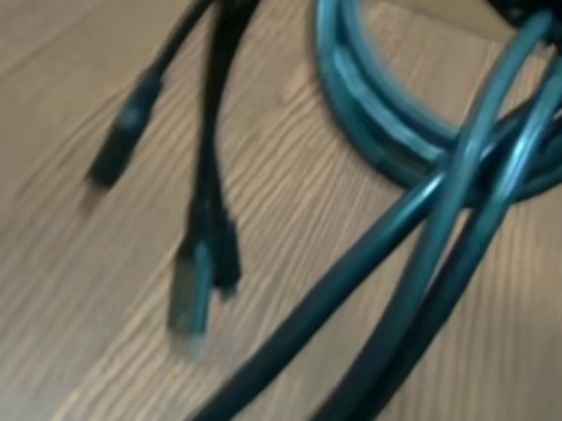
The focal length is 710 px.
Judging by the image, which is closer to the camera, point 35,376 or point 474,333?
point 35,376

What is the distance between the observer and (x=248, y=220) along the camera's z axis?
1.737ft

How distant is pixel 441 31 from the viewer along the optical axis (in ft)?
2.60

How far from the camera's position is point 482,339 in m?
0.48

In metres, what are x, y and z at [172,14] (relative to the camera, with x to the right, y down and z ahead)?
(-0.103, -0.193, 0.720)

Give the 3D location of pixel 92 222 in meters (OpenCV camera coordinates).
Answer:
(-0.126, 0.009, 0.506)

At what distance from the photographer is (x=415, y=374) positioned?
45.1cm

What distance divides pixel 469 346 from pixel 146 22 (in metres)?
0.44

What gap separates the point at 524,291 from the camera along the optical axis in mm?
518

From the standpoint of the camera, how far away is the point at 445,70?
0.74m

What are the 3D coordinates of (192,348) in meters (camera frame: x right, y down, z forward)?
(-0.052, 0.085, 0.443)

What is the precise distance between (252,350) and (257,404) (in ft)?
0.13

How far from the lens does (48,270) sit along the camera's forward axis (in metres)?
0.47

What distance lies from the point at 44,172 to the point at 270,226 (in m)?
0.17

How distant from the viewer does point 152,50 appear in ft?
2.20

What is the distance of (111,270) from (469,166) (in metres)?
0.40

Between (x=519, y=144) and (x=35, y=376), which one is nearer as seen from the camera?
(x=519, y=144)

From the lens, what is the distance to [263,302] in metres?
0.48

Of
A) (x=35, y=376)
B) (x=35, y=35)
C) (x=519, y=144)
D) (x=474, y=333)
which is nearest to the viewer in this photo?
(x=519, y=144)

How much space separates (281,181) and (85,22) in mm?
261

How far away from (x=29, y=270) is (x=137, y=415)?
0.13m

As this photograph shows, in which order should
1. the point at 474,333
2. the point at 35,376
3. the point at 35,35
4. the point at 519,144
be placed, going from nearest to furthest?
the point at 519,144 → the point at 35,376 → the point at 474,333 → the point at 35,35

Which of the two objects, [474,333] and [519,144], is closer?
[519,144]
